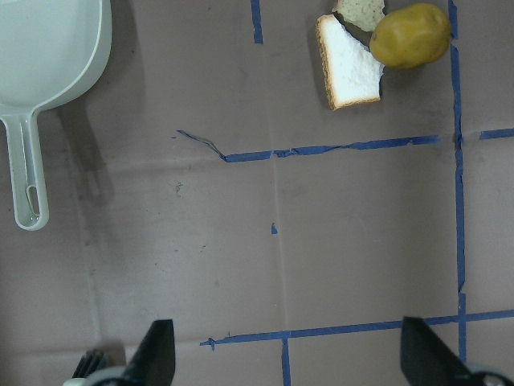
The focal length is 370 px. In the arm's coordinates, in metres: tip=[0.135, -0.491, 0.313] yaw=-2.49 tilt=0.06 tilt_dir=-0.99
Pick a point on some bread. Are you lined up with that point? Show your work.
Bread: at (352, 71)
Going straight down, the gripper lands at: (268, 225)
Error right in the picture ≈ 0.102 m
Error up in the picture ≈ 0.184 m
Picture right, in the arm's axes = (cos(yaw), sin(yaw)) = (cos(-2.49), sin(-2.49)) = (-0.795, -0.606)
Picture up, in the arm's axes = (-sin(yaw), cos(yaw)) = (0.606, -0.795)
Move = error right × picture right + error up × picture up = 0.102 × (-0.795, -0.606) + 0.184 × (0.606, -0.795) = (0.030, -0.208) m
New position = tip + move = (0.135, -0.491) + (0.030, -0.208) = (0.165, -0.699) m
Length of the move = √(0.030² + (-0.208)²) = 0.210 m
Lined up (within 0.02 m)? 0.210 ≥ 0.02, so no
